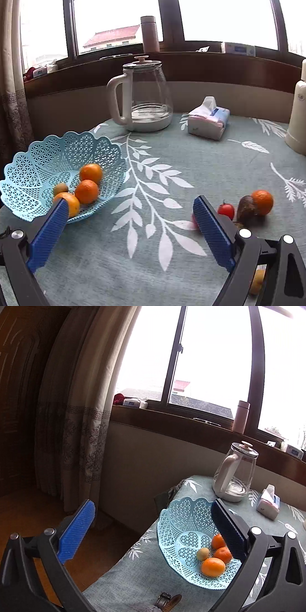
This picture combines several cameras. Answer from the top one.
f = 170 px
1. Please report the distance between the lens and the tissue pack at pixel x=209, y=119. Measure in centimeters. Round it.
I'd say 41 centimeters.
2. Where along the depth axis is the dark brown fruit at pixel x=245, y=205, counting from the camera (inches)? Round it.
Approximately 8 inches.
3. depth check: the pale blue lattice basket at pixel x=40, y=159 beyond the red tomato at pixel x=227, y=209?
Yes.
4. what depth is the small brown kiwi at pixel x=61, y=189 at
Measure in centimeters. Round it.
Roughly 24 centimeters from the viewpoint.
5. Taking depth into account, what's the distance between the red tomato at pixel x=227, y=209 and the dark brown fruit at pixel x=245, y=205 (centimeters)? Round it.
Around 3 centimeters.
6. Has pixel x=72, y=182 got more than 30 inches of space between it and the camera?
No.
